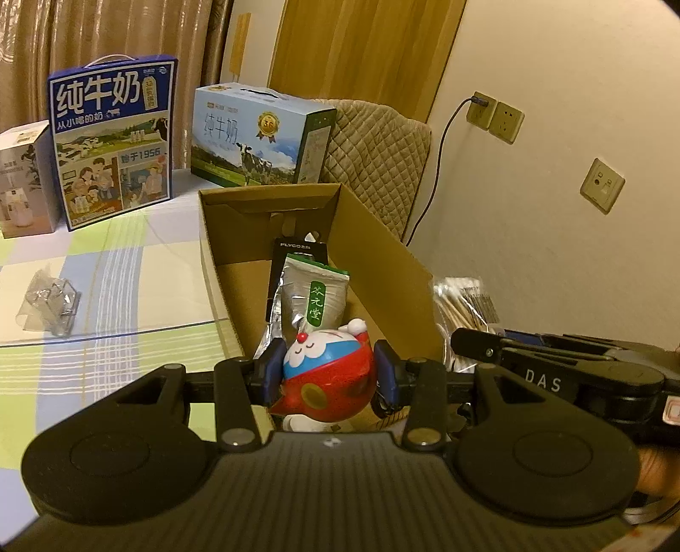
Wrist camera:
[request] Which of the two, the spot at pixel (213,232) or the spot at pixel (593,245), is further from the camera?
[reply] spot at pixel (593,245)
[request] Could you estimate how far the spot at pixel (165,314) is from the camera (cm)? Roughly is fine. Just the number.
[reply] 38
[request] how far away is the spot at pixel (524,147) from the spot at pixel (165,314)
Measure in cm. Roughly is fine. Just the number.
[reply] 81
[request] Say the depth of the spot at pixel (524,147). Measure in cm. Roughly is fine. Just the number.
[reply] 63
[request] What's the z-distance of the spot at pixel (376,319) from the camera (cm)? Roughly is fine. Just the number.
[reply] 44
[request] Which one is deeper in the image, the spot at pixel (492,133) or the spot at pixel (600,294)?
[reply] spot at pixel (492,133)
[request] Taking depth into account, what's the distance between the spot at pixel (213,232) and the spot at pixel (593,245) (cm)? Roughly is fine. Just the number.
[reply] 74
